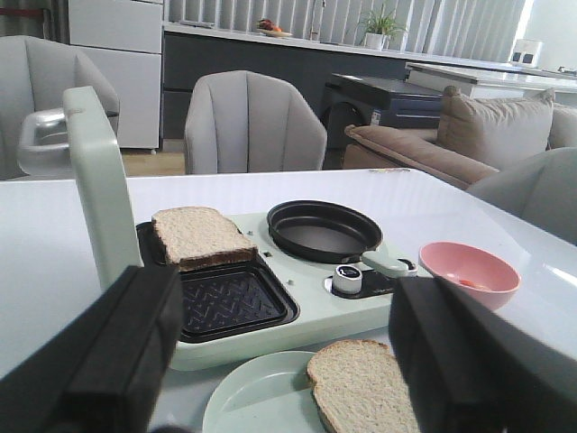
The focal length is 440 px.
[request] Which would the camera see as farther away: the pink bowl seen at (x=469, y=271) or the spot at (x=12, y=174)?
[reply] spot at (x=12, y=174)
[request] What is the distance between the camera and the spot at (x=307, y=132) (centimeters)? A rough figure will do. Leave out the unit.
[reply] 149
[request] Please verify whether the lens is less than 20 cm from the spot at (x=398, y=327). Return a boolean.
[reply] True
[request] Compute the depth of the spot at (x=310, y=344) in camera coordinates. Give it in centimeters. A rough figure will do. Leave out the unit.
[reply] 47
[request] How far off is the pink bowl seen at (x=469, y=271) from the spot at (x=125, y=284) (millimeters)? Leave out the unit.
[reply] 655
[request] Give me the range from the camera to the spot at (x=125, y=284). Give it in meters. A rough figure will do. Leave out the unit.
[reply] 0.10
